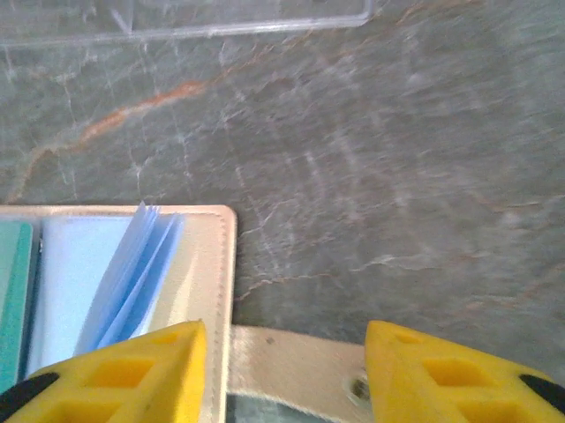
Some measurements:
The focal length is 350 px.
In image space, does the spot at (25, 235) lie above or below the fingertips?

above

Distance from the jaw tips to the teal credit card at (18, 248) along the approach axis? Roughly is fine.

4 cm

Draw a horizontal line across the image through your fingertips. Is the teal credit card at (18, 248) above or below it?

above

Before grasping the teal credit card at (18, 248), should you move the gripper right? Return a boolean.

false

